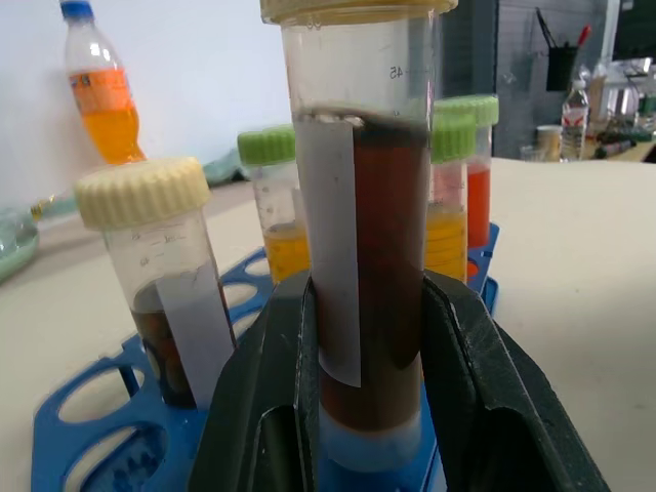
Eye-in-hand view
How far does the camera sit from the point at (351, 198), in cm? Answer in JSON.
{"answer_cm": 7.4}
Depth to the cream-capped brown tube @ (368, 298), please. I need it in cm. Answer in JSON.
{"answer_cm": 8.1}
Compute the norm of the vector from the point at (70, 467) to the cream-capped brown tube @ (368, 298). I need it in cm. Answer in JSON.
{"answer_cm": 10.4}
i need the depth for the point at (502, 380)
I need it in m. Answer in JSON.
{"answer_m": 0.060}
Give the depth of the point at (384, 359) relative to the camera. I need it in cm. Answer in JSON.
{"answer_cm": 8.6}
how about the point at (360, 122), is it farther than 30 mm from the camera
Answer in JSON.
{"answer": true}
